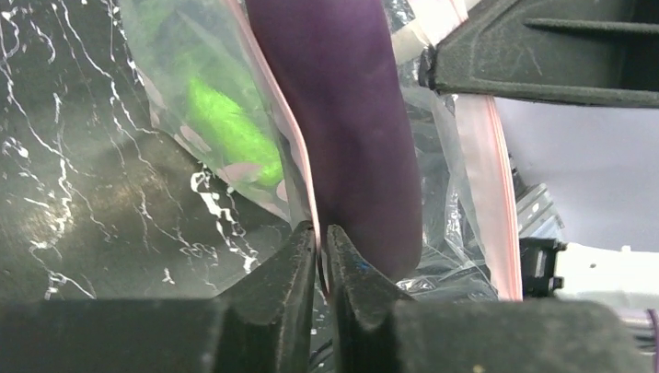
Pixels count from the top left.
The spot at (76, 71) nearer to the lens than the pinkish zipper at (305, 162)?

no

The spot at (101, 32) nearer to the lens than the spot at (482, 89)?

no

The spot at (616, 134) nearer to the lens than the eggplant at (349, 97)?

no

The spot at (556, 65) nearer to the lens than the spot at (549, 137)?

yes

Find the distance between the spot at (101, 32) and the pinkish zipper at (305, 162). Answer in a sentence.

I get 0.356 m.

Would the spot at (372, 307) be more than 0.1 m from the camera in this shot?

no

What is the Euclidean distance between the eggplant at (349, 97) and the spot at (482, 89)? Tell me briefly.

Just about 0.044 m.

